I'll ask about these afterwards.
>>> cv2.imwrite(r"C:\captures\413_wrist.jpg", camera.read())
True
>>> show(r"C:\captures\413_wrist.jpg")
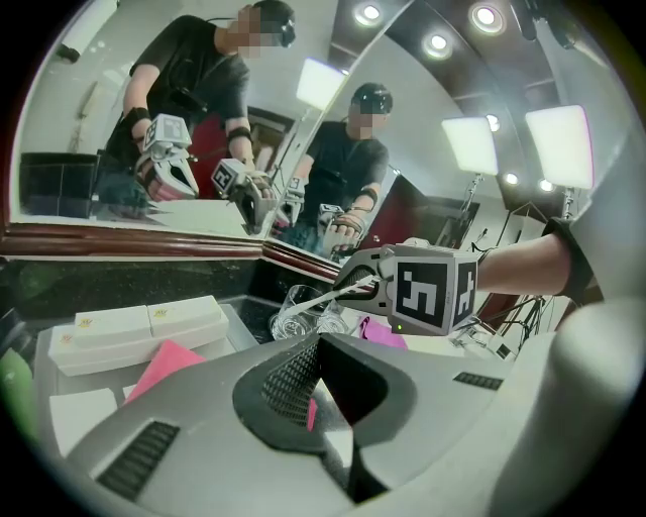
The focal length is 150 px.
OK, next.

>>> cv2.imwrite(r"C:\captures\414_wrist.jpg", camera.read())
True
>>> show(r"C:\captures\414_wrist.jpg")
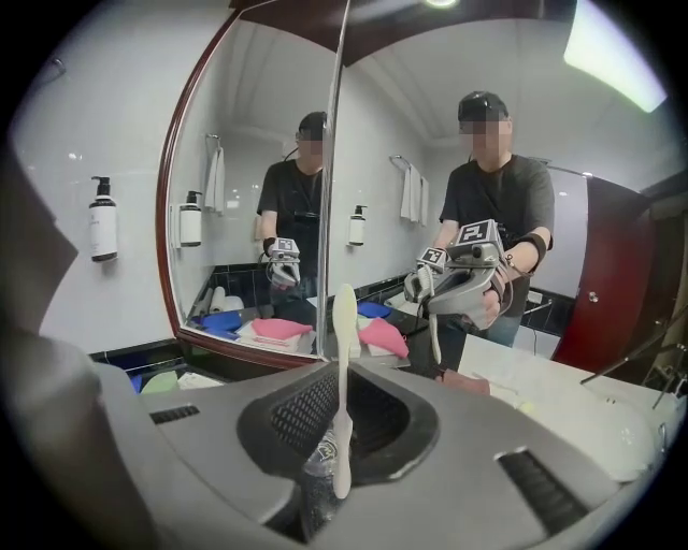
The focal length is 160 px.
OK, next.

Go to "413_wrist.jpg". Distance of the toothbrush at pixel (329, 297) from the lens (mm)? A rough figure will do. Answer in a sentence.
I'd estimate 258 millimetres.
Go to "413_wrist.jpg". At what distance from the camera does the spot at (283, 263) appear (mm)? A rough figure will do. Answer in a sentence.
It's about 288 millimetres away.
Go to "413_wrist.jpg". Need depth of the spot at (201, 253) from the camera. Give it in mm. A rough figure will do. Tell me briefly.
Somewhere near 182 millimetres.
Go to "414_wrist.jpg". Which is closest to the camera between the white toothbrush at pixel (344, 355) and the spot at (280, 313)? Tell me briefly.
The white toothbrush at pixel (344, 355).
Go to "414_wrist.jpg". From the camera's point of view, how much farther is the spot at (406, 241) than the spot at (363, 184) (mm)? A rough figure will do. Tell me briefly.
473 millimetres.
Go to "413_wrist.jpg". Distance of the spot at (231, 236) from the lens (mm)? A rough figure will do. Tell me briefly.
About 215 millimetres from the camera.
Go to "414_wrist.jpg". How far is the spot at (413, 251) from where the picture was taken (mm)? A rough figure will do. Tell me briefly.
Close to 1300 millimetres.
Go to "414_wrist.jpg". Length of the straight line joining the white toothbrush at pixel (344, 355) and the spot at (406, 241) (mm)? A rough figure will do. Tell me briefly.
Approximately 1192 millimetres.
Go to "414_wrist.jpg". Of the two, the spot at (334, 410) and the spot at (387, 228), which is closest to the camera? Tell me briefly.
Going with the spot at (334, 410).
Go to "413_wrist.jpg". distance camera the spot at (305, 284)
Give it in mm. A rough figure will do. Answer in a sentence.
It's about 320 millimetres away.
